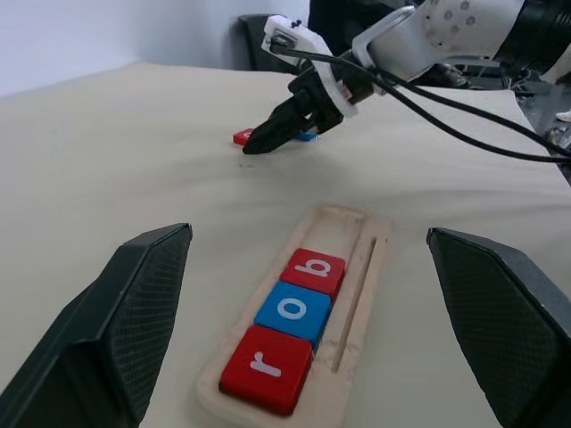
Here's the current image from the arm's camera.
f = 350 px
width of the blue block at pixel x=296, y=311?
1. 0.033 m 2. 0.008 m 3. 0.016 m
1
